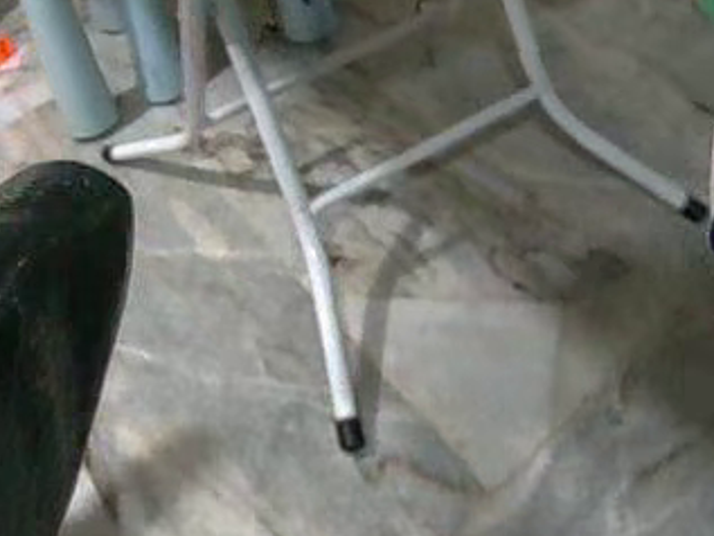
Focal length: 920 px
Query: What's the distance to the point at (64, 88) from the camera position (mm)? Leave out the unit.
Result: 1219
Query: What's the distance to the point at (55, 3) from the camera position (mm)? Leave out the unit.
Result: 1150
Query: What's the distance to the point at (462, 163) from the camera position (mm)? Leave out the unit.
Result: 1159
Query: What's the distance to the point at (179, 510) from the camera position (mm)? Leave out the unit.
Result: 908
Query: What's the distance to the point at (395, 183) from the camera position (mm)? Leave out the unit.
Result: 1152
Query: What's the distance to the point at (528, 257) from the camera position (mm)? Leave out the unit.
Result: 1048
